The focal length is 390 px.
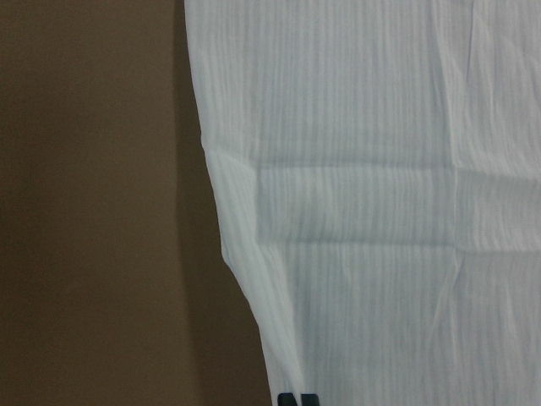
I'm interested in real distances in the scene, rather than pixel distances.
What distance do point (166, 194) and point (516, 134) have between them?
0.652ft

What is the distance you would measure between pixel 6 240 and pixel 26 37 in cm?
10.3

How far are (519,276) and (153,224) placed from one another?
0.196 metres

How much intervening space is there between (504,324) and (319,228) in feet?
0.366

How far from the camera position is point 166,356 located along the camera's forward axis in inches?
7.30

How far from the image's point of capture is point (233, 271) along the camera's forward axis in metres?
0.193

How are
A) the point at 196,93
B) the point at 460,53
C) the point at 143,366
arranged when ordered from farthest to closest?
the point at 460,53 > the point at 196,93 > the point at 143,366

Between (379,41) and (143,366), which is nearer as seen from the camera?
(143,366)

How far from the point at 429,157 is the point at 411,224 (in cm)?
3.9

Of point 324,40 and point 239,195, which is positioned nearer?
point 239,195

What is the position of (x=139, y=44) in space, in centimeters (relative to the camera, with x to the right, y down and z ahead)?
(-6.9, -8.5, 20.6)

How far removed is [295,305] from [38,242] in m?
0.127

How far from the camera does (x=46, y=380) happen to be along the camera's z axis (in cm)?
17.8

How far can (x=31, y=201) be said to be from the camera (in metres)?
0.188

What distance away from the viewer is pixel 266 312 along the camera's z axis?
18.8 centimetres

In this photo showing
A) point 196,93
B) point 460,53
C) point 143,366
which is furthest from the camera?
point 460,53

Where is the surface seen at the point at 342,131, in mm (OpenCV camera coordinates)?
(39, -40, 213)

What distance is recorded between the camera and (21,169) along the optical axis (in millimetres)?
190

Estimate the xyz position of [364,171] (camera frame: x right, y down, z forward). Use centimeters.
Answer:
(5.0, -1.8, 21.1)

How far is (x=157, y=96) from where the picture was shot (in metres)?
0.203

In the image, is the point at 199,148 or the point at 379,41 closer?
the point at 199,148

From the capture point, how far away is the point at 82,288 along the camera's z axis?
0.185 metres

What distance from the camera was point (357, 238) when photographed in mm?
204
